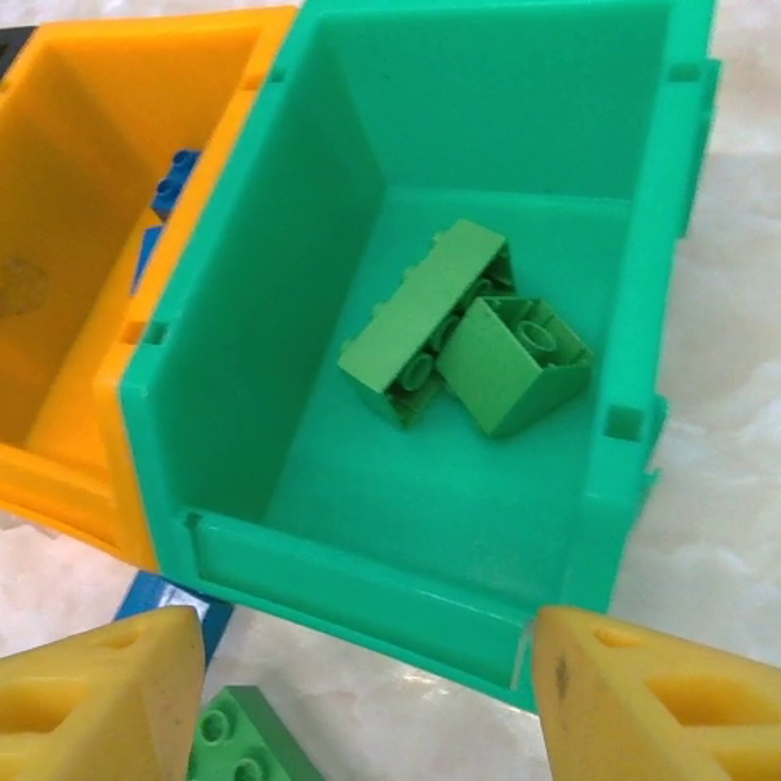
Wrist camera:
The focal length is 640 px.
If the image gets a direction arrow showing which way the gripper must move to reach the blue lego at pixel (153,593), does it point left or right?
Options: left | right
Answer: left
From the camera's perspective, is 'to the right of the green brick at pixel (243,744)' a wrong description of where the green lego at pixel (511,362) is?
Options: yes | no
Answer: no
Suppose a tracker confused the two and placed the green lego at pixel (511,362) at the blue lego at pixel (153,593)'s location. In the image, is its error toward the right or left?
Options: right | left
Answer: left
